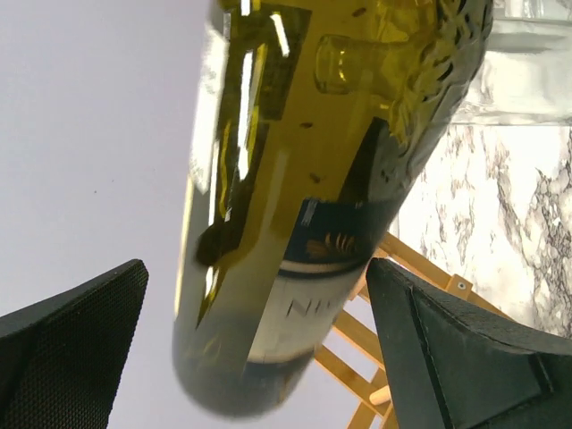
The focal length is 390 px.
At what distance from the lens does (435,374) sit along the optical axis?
0.093 m

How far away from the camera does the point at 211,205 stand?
0.375 ft

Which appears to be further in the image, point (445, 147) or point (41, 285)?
point (41, 285)

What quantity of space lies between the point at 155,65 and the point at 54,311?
0.598 meters

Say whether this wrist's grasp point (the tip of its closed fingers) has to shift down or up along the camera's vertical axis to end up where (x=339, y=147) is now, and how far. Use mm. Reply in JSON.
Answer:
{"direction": "up", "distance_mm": 37}

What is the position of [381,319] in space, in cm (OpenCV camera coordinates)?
(3.3, 3.7, 13.6)

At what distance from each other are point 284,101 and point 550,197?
1.258 feet

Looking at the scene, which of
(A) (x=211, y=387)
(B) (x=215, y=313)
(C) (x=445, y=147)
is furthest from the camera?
(C) (x=445, y=147)

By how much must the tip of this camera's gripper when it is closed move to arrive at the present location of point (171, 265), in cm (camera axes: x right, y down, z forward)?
(-17.6, 6.3, 47.6)

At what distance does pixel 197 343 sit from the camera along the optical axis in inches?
5.67

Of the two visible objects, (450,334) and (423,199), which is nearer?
(450,334)

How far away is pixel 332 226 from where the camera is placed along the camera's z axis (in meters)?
0.111

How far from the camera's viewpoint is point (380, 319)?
13.6 cm

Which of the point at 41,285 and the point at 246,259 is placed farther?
the point at 41,285

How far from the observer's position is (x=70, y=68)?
57.6 centimetres

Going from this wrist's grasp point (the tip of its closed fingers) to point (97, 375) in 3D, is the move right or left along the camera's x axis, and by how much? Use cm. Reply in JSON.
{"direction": "left", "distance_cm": 4.1}

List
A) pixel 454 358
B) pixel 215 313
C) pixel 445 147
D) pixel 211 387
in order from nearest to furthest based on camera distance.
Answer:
pixel 454 358, pixel 215 313, pixel 211 387, pixel 445 147

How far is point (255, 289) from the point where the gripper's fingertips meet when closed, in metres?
0.026

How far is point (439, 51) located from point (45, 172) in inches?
24.76

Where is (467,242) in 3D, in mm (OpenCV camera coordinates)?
(232, 36, 499)

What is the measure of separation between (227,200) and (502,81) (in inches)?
17.02

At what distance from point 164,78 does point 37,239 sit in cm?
31.7

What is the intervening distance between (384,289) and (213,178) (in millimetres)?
68

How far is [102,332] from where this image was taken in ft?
0.356

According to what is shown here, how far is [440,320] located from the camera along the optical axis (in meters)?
0.090

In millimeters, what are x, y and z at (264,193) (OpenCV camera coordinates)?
(-6, -6, 105)

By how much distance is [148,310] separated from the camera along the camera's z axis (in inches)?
24.41
